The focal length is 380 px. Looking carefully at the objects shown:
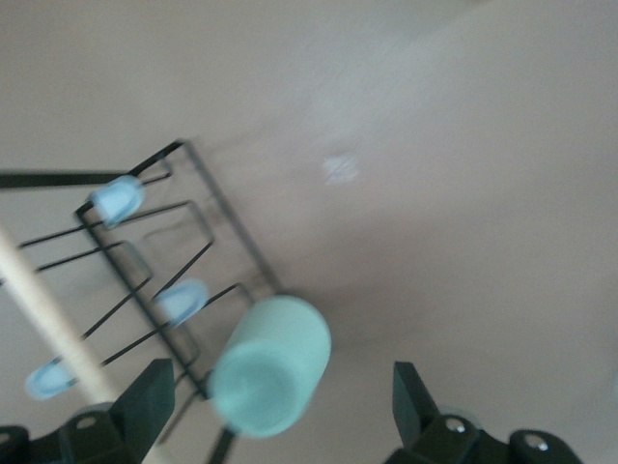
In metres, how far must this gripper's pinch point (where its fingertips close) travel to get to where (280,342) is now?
0.09

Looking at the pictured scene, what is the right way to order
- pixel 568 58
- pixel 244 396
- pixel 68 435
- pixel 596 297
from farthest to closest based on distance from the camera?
pixel 596 297, pixel 568 58, pixel 244 396, pixel 68 435

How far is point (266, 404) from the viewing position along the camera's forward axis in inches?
9.37

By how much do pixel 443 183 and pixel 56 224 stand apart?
0.38 m

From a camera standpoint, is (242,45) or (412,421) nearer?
(412,421)

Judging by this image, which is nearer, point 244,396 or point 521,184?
point 244,396

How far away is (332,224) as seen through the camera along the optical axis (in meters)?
0.35

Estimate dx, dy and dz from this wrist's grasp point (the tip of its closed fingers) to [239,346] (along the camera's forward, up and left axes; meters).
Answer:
(0.079, -0.014, 0.036)

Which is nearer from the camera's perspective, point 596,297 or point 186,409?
point 596,297

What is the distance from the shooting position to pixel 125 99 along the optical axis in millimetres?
344

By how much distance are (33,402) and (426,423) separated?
0.47 metres

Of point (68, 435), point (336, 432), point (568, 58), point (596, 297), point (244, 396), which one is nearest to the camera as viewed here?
point (68, 435)

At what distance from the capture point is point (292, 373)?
237 millimetres

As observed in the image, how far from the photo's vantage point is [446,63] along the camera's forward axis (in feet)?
1.04

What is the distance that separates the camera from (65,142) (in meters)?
0.35

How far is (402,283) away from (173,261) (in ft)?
0.73

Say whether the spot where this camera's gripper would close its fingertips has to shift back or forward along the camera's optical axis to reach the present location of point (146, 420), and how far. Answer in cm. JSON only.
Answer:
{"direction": "back", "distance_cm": 3.9}

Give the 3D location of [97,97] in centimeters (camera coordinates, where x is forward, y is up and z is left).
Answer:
(34.6, 12.7, 20.0)

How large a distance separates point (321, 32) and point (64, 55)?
0.24 m

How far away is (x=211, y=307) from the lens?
0.37m

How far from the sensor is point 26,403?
0.41 m

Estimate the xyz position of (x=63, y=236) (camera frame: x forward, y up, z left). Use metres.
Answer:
(0.372, -0.003, 0.249)

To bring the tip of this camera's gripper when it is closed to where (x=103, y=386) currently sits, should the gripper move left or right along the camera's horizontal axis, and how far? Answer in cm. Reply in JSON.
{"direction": "left", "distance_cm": 9.0}

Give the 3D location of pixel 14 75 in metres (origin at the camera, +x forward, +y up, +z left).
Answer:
(0.348, 0.148, 0.279)

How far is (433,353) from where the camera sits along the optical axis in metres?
0.36

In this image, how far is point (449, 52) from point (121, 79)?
294 mm

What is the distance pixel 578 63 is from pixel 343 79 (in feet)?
0.64
